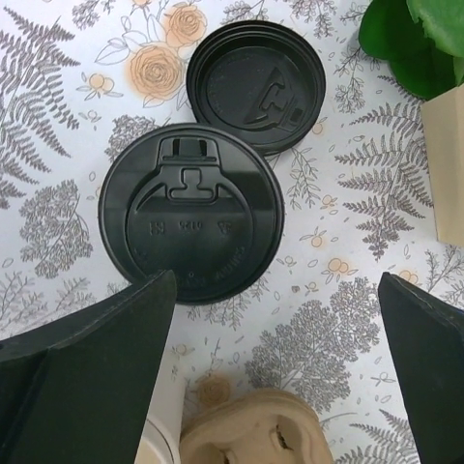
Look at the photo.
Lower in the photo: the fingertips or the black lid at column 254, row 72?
the fingertips
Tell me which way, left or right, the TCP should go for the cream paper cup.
left
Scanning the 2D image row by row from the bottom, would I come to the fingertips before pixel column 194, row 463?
no
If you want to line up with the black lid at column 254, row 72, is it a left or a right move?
left
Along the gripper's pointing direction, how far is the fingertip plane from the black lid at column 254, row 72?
~6.9 inches
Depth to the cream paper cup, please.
~7.0 inches
